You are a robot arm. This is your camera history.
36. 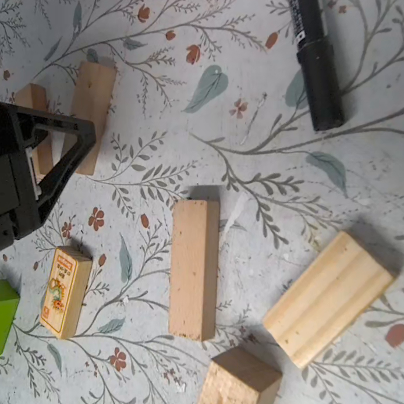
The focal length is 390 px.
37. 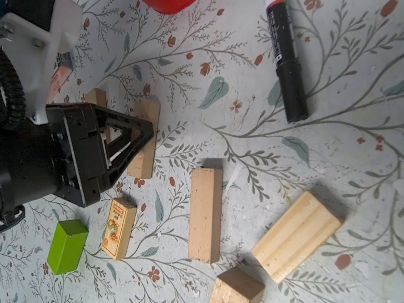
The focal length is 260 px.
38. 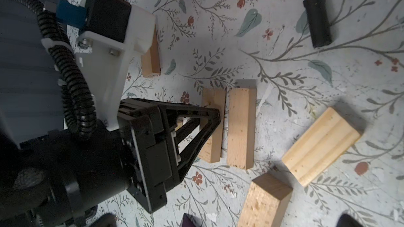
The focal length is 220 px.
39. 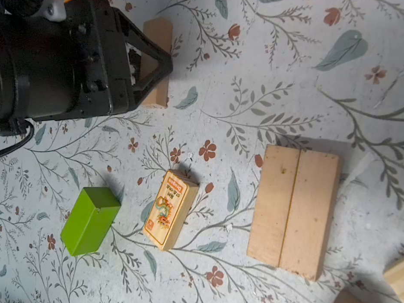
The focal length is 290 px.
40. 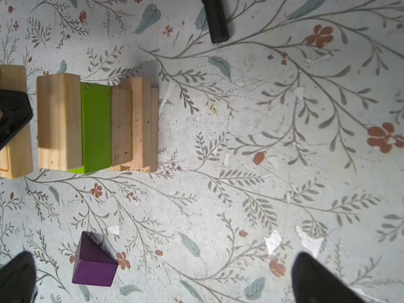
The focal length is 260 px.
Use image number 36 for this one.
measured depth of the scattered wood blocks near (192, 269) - 22cm
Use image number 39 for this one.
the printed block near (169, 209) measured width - 3cm
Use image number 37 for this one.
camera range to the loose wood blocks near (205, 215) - 22cm
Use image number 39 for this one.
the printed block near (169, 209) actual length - 6cm
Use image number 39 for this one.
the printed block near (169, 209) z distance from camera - 24cm
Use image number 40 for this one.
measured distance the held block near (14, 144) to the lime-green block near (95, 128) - 5cm
